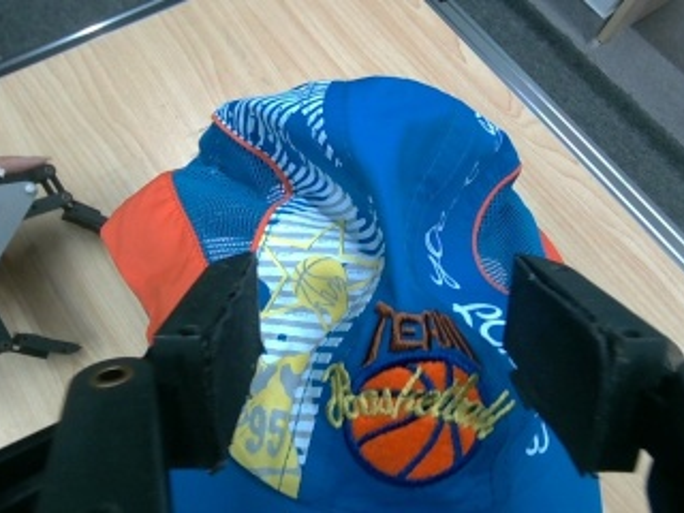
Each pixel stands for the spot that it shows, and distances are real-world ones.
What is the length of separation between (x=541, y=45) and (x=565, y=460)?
147.8 centimetres

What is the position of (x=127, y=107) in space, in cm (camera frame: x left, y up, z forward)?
(19.9, 13.8, 42.9)

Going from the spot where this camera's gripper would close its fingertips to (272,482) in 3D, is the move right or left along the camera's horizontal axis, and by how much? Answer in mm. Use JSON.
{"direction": "left", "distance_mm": 27}

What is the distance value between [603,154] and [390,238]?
1324mm

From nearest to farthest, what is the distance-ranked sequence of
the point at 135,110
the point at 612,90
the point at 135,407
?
the point at 135,407
the point at 135,110
the point at 612,90

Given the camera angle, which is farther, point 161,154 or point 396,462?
point 161,154

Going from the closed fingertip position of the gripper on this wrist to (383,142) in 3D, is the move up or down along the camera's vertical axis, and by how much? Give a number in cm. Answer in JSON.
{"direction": "up", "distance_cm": 3.5}

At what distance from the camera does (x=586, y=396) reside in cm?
7.2

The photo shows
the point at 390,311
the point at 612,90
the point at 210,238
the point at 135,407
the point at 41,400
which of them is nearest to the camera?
the point at 135,407

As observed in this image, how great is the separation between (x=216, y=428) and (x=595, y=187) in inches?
18.36

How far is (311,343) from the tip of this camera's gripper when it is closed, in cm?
2.3

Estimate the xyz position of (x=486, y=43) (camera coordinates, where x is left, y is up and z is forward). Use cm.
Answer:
(-41.4, 61.1, 132.6)

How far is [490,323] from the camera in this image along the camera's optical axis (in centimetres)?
12.8

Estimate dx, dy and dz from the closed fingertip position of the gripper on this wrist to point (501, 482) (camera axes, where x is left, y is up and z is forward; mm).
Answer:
(-31, -50, 4)

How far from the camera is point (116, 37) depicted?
45.7 cm

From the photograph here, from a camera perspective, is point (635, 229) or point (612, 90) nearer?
point (635, 229)

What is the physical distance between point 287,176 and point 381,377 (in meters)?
0.077

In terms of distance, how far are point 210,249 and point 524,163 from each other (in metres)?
0.382

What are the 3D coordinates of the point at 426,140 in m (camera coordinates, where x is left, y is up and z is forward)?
(-0.023, 0.032, 0.128)

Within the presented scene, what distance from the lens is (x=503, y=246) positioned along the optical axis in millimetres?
183

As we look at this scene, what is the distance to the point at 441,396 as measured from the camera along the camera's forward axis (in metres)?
0.100

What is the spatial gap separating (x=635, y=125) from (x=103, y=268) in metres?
1.394

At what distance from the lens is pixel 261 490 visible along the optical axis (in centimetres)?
11.8

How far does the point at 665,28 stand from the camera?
141.3 cm

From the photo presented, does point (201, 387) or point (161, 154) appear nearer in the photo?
point (201, 387)

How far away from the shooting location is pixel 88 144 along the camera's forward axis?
1.354ft

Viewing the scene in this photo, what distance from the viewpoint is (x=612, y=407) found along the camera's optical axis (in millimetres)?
68
